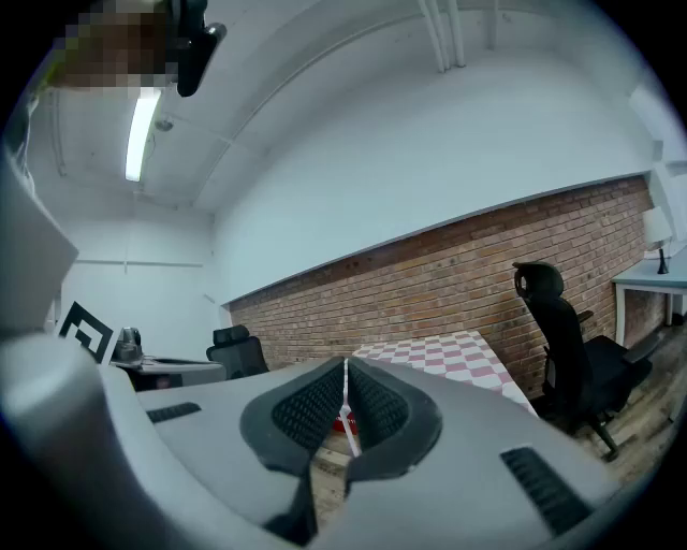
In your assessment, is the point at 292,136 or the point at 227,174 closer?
the point at 292,136

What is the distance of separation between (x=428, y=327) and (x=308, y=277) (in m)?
1.062

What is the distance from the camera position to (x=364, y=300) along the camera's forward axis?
1.202 m

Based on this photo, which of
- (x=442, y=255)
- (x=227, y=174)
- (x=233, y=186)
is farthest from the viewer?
(x=233, y=186)

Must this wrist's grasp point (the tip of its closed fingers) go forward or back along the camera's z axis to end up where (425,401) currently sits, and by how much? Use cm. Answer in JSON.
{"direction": "back", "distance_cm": 5.4}

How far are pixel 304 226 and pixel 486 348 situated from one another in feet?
4.766

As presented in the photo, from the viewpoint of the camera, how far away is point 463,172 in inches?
29.47

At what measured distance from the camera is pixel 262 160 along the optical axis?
168.9 cm

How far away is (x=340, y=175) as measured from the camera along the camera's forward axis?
1.146 m

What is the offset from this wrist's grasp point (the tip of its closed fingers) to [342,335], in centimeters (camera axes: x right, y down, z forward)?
(-1.4, 43.5, 118.0)

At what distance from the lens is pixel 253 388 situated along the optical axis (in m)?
0.061

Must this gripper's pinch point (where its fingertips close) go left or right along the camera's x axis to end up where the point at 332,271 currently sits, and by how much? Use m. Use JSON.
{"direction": "left", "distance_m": 0.104}

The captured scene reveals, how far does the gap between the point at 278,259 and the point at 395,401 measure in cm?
157.2

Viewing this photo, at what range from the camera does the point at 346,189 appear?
1.125 meters

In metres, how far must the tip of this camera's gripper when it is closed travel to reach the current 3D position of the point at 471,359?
0.765

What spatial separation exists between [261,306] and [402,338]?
1628 mm

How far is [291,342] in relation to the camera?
1583mm

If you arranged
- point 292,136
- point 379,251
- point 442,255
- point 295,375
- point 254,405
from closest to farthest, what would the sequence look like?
point 254,405 → point 295,375 → point 442,255 → point 379,251 → point 292,136

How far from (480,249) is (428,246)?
1.076ft

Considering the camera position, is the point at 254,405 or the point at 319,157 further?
the point at 319,157

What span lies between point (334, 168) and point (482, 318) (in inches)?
59.68

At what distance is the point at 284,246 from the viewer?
1429 mm

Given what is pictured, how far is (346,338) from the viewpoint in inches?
50.14

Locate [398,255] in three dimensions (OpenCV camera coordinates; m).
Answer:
(0.365, -0.144, 1.081)

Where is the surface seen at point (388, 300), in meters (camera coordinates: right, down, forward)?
(0.299, 0.170, 1.116)

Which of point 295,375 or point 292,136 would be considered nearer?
point 295,375

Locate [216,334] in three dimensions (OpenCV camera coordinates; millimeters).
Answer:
(-1157, 524, 1187)
